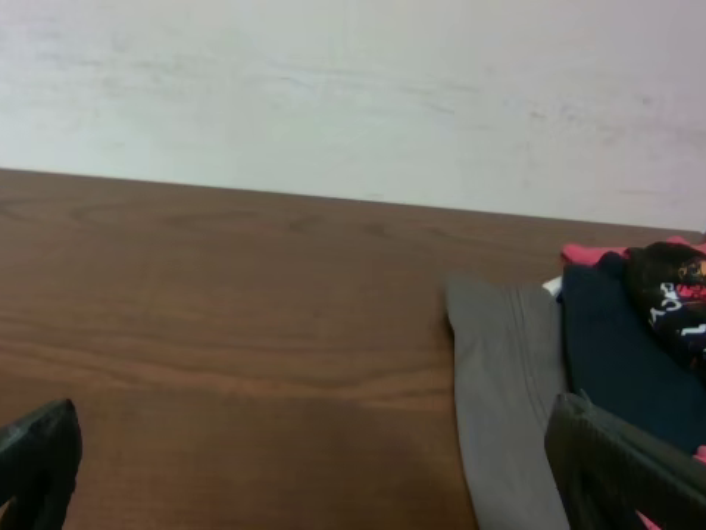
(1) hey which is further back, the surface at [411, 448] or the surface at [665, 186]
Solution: surface at [665, 186]
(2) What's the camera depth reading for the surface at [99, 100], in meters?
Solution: 0.534
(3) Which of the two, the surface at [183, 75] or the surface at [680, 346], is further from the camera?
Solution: surface at [183, 75]
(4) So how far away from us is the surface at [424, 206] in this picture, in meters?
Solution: 0.631
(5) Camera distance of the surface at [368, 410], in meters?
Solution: 0.322
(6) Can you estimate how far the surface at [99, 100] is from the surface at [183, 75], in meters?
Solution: 0.107
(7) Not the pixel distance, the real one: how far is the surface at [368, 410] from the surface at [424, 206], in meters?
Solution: 0.363
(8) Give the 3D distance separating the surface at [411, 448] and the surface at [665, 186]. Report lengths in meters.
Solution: 0.545
